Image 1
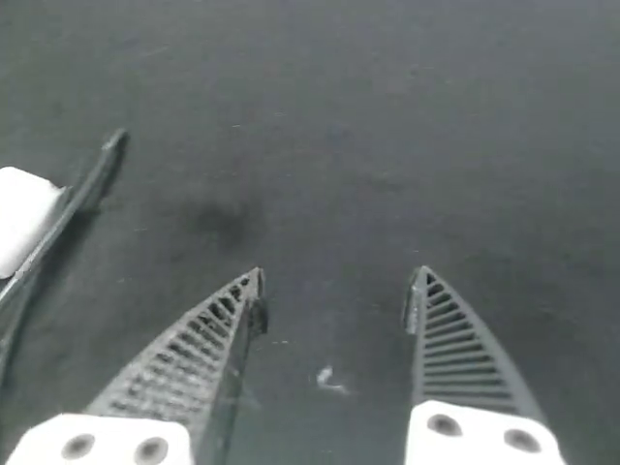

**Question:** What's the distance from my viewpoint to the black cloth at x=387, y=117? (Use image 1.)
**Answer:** 10.2 in.

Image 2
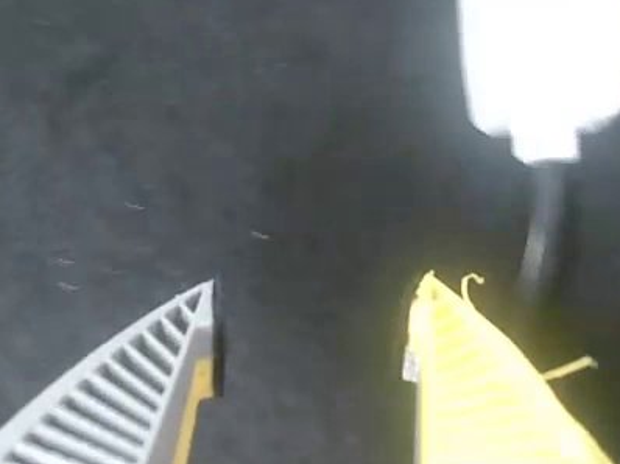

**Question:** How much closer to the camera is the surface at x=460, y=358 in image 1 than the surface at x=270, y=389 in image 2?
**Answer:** 2.7 in.

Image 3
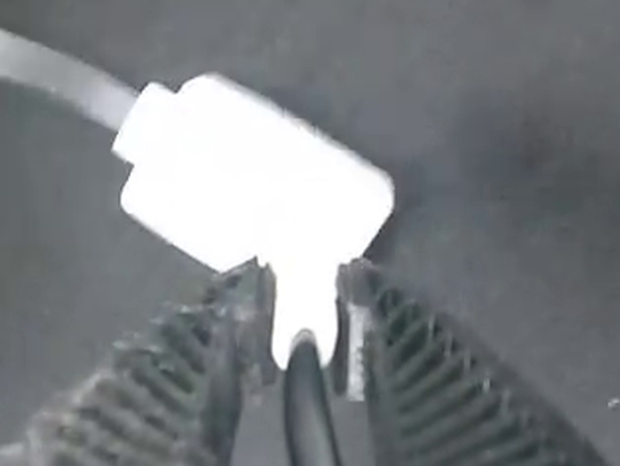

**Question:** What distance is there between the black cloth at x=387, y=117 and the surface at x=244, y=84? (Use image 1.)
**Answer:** 3.6 in.

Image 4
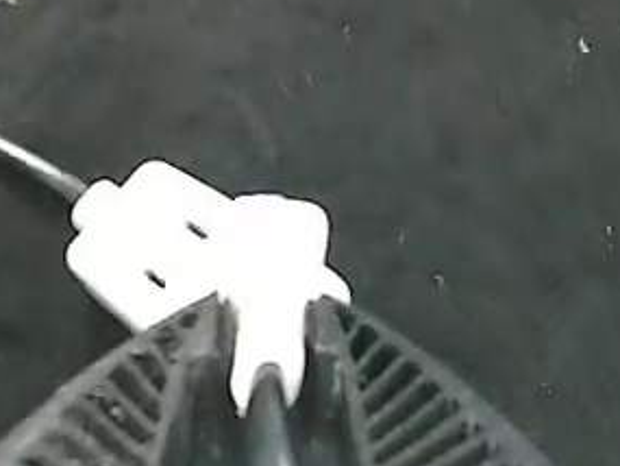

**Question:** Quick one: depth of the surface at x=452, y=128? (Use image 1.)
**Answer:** 10.0 in.

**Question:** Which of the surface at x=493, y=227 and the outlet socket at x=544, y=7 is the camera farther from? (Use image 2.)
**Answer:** The surface at x=493, y=227.

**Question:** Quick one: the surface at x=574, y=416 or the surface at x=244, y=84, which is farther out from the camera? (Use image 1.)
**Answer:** The surface at x=244, y=84.

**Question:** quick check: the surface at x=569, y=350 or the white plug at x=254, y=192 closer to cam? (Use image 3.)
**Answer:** The white plug at x=254, y=192.

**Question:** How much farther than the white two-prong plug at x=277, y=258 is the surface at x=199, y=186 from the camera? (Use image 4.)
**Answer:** 1.7 in.

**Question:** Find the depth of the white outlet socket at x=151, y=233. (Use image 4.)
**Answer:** 7.1 in.

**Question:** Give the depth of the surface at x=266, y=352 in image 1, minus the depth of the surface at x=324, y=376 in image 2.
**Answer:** 1.2 in.

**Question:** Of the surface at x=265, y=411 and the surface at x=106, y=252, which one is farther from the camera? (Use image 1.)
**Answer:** The surface at x=106, y=252.

